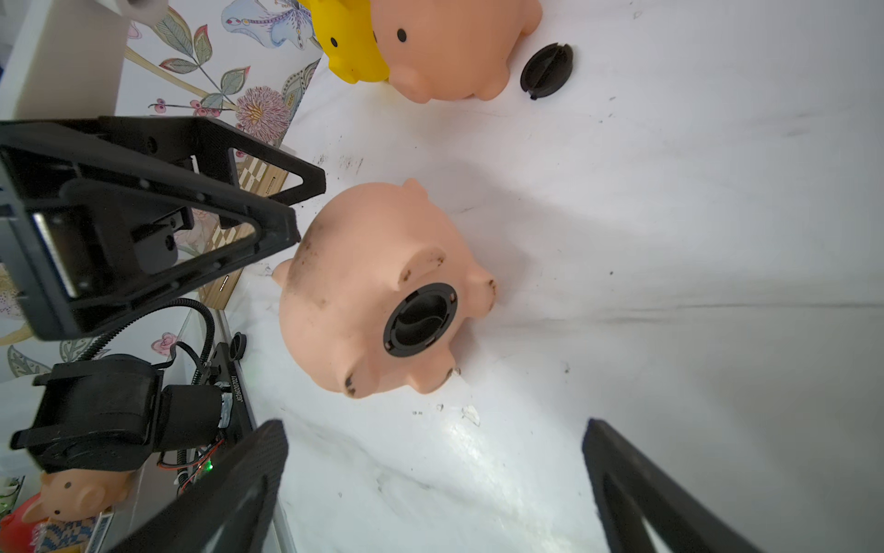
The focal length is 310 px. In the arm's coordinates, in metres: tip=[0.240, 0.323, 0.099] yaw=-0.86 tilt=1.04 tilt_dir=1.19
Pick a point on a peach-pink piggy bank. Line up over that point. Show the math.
Peach-pink piggy bank: at (446, 43)
Going straight down, the gripper lands at: (537, 430)
Offset right in the picture ≈ -0.003 m
Offset up in the picture ≈ 0.194 m
Picture right, in the arm's axes = (cos(yaw), sin(yaw)) = (cos(-0.86), sin(-0.86)) = (0.652, -0.758)
Picture up, in the arm's axes = (-sin(yaw), cos(yaw)) = (0.758, 0.652)
Move = offset right × picture right + offset up × picture up = -0.003 × (0.652, -0.758) + 0.194 × (0.758, 0.652) = (0.145, 0.129) m
Goal = tip + move = (0.240, 0.323) + (0.145, 0.129) = (0.385, 0.452) m
Distance to move = √(0.145² + 0.129²) = 0.194 m
Lined up to begin with (within 0.02 m)? 0.194 ≥ 0.02, so no
